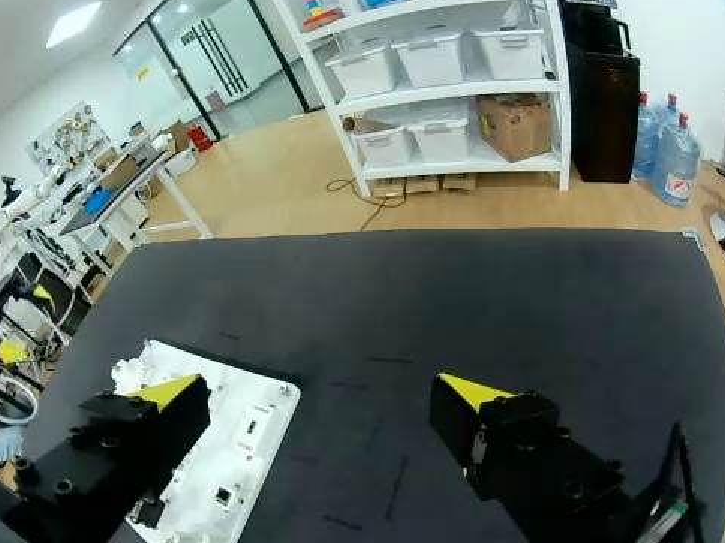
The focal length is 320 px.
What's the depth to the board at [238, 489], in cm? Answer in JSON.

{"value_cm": 22.8}

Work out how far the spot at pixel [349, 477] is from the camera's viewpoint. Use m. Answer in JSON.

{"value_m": 0.227}

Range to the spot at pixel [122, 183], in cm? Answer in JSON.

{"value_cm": 145.1}

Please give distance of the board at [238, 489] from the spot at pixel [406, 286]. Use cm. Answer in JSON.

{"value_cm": 27.5}

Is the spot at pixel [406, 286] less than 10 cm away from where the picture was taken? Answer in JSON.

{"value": false}

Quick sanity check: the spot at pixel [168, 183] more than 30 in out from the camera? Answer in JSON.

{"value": true}

